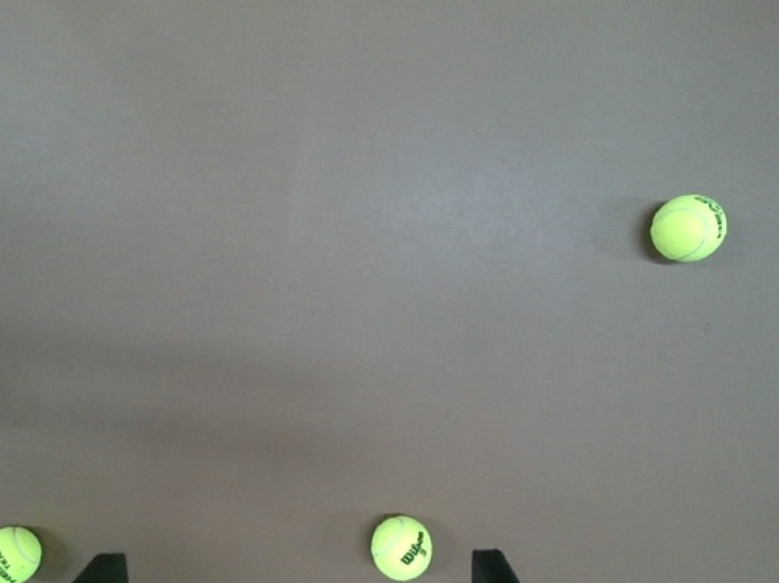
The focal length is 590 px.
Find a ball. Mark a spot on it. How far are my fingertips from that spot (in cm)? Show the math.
Where the fingertips would meet: pixel (301, 559), depth ≈ 16.4 cm
Ball: pixel (401, 547), depth ≈ 63.3 cm
Ahead = object depth − fingertip depth = 63.3 − 16.4 = 46.9 cm
Right of the fingertips ≈ 7.8 cm
Down from the fingertips ≈ 15.8 cm
Distance = √(ahead² + right² + down²) = √(46.9² + 7.8² + 15.8²) = 50.1 cm
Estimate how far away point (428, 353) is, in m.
0.659
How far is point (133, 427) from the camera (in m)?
0.690
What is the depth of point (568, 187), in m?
0.624
